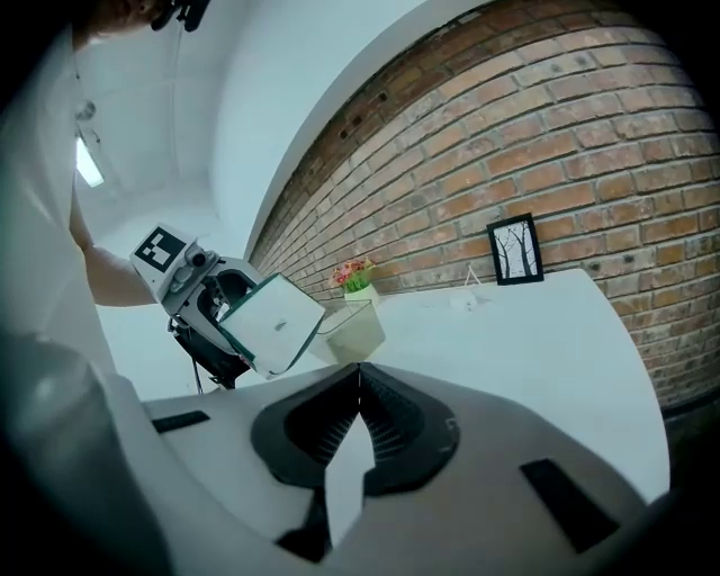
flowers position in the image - x=354, y=275
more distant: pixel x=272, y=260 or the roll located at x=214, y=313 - not in view
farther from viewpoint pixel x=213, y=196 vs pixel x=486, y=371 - pixel x=213, y=196
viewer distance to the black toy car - not visible
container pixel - x=350, y=330
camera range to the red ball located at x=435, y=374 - not found
